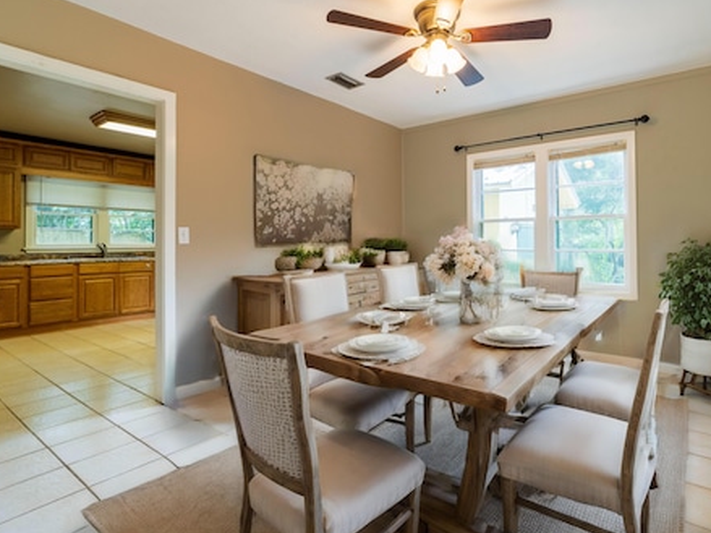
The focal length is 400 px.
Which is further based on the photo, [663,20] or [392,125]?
[392,125]

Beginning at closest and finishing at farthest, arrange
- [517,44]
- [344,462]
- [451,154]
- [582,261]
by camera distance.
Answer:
[344,462]
[517,44]
[582,261]
[451,154]

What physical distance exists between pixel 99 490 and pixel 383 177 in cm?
369

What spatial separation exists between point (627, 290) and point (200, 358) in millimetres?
3724

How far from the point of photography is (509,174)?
4.19 metres

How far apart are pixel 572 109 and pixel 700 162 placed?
1.22 m

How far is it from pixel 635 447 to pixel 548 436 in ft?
1.01

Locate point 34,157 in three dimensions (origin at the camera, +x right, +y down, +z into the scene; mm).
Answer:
(-4014, -1438, 5830)

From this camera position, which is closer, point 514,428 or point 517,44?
point 514,428

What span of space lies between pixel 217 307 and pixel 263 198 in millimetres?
985

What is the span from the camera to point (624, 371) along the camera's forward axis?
76.6 inches

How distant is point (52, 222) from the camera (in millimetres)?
6521

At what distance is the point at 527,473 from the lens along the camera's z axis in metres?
1.35

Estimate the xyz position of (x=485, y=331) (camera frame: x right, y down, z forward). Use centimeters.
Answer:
(61, 29, 179)

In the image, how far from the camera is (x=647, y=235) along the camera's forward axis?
324 cm

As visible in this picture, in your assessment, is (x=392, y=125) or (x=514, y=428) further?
(x=392, y=125)

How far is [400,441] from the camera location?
2479 millimetres

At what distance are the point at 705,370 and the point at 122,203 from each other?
7.73m

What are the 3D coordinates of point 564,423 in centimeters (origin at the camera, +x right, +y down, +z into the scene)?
(81, 60, 148)

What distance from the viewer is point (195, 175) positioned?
3282 millimetres

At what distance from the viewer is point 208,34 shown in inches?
116

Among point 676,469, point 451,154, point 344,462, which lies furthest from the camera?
point 451,154

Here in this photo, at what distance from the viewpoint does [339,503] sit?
47.7 inches
